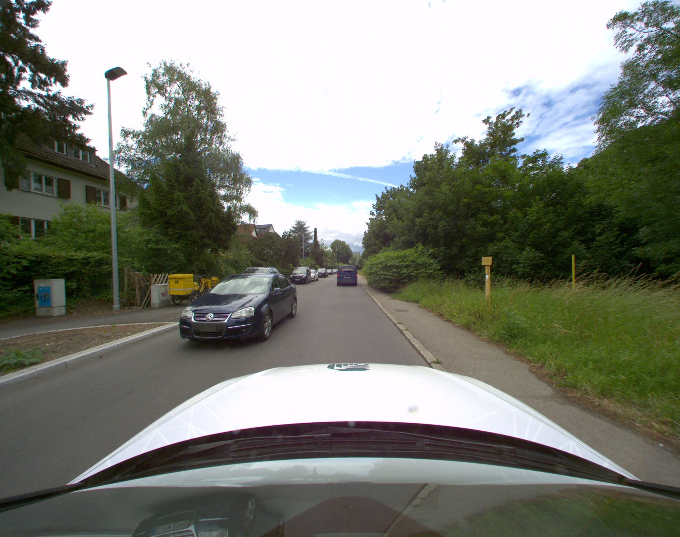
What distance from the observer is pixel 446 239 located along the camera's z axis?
16.8 m

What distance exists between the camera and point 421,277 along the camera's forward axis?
1385cm

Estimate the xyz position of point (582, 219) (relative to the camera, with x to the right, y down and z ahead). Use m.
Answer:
(11.39, -2.23, 12.19)

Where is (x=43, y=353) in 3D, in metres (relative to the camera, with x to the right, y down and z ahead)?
(-5.14, 1.46, 4.34)

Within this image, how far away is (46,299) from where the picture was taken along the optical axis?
7.86 metres

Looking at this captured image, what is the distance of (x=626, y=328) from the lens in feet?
12.0

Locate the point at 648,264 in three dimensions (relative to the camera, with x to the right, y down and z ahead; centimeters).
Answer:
(1203, -8, 1007)

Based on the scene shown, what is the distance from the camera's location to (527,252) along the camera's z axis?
1158 centimetres

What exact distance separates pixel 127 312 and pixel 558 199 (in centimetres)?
1914

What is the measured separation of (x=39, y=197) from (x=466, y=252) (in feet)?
89.1

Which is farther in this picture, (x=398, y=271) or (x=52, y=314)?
(x=398, y=271)

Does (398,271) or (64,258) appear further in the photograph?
(398,271)

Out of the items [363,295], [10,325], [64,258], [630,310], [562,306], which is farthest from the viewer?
[363,295]

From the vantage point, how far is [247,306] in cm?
553

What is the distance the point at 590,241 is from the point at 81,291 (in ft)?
69.6

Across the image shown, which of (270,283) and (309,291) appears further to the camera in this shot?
(309,291)

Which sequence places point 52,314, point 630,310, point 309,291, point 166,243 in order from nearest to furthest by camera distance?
1. point 630,310
2. point 52,314
3. point 166,243
4. point 309,291

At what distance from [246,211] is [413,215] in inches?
516

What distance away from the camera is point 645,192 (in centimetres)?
769

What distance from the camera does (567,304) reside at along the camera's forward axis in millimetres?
5109

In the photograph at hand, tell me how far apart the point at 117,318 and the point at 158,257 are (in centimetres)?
548

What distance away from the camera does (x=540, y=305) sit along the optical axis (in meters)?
5.66

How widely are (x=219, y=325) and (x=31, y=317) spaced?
7.56 metres
